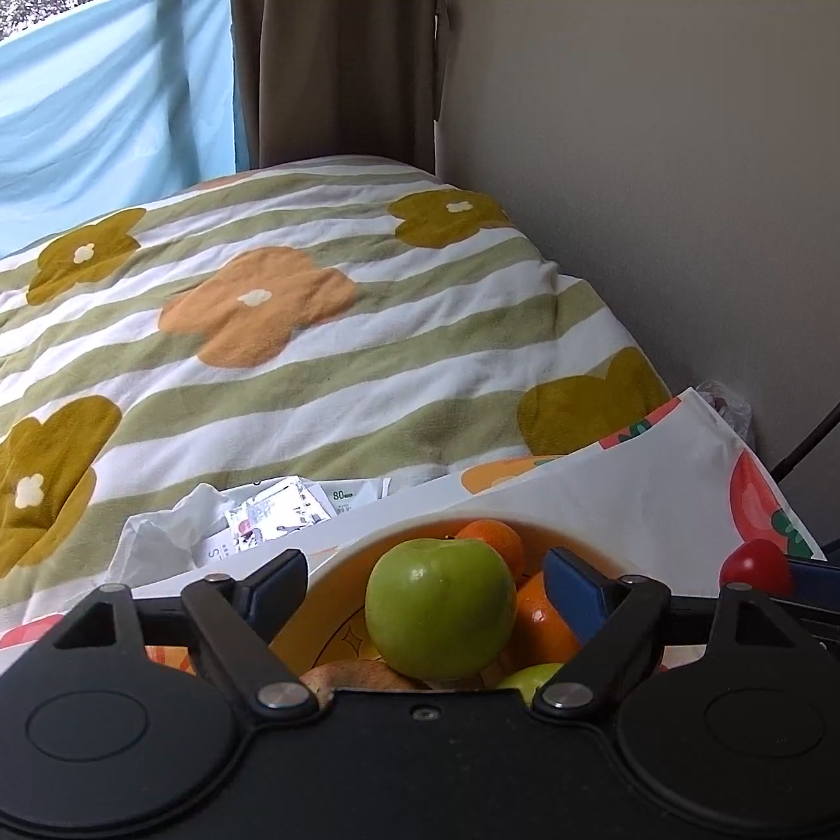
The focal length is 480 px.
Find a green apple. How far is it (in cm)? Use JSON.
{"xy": [440, 607], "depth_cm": 14.5}
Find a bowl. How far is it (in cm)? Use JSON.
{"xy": [330, 575], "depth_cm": 20.1}
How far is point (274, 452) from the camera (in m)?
0.507
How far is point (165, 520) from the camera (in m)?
0.358
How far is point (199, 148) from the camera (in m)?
1.066
